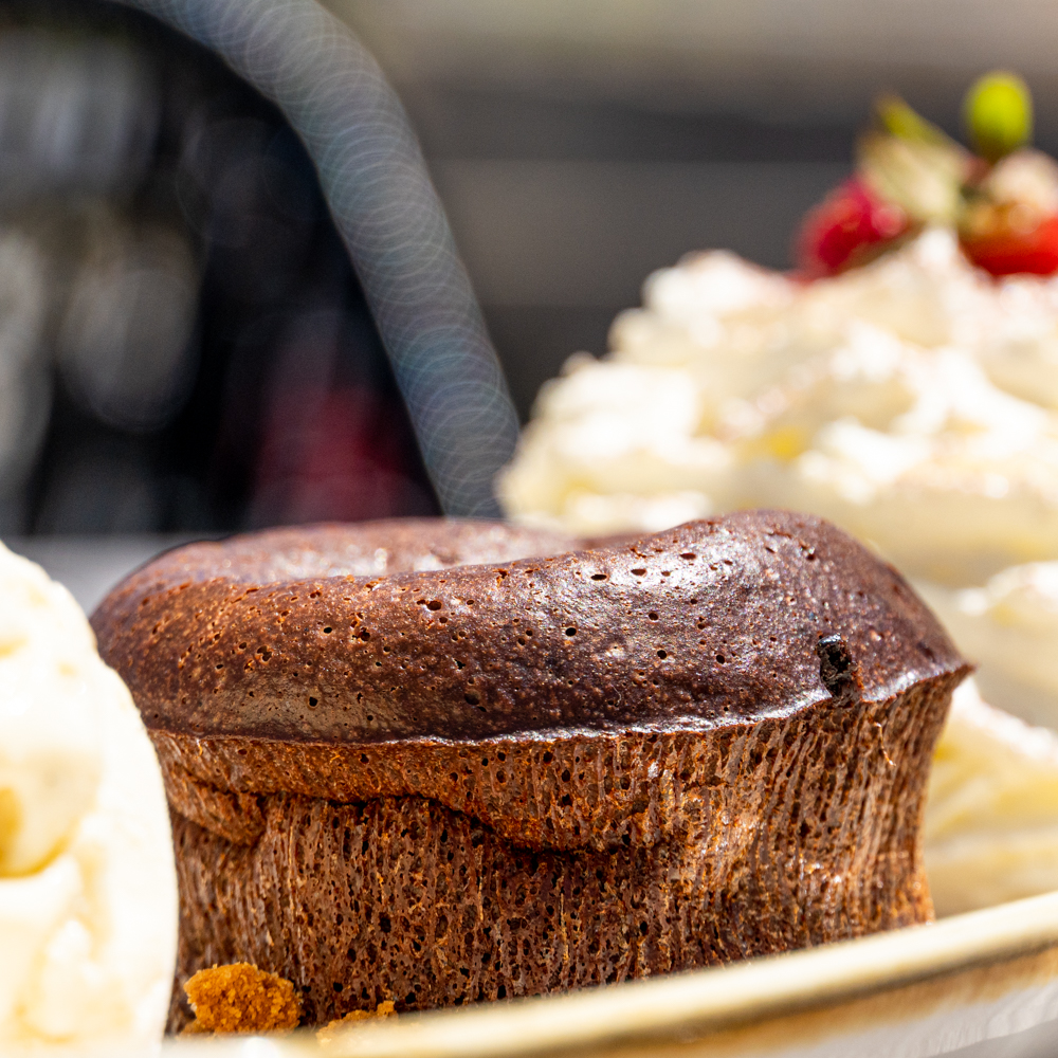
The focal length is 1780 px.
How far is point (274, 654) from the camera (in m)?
0.15
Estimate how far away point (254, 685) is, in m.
0.15
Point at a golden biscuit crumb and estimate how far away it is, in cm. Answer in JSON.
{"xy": [241, 1001], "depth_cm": 15.2}
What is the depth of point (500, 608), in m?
0.15
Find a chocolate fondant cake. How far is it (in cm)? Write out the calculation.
Position in the image: (531, 753)
Edges: (163, 760), (931, 741)
Apparent size = sqrt((931 - 163)^2 + (760 - 741)^2) = 768 px
True size ≈ 6.5 cm
Depth = focal length * true size / apparent size = 1780 * 6.5 / 768 = 15.1 cm
